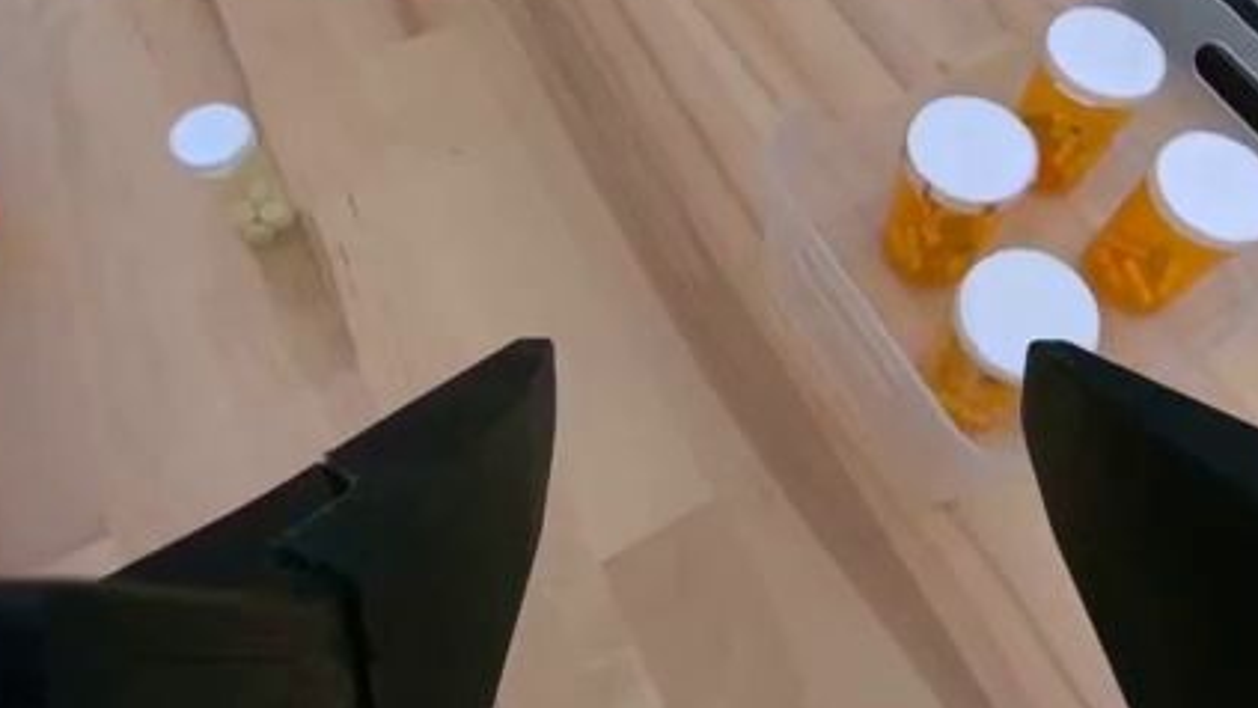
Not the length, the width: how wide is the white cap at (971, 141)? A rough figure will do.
4 centimetres
